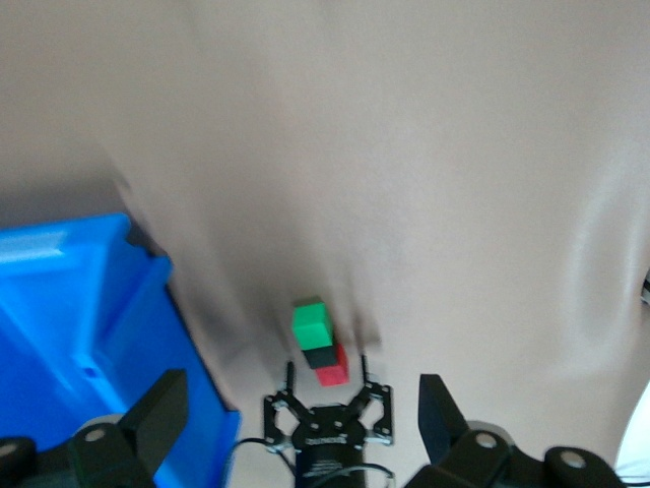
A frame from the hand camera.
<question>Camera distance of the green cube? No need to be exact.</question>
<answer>422 mm</answer>
